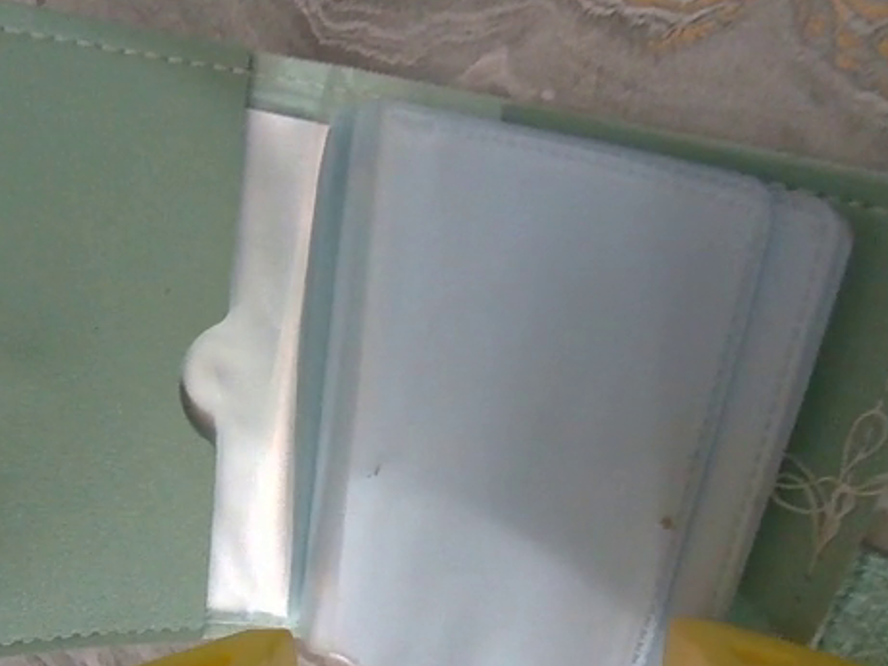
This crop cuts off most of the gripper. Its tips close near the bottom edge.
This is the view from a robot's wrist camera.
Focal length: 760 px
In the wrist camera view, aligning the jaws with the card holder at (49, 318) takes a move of 6.6 centimeters left and 3.1 centimeters up.
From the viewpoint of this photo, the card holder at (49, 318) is 11.5 centimeters away.
